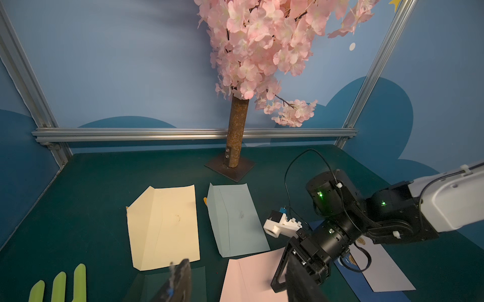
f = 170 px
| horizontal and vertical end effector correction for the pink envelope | right 2.5 centimetres / down 24.6 centimetres |
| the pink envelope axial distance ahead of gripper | 15.0 centimetres |
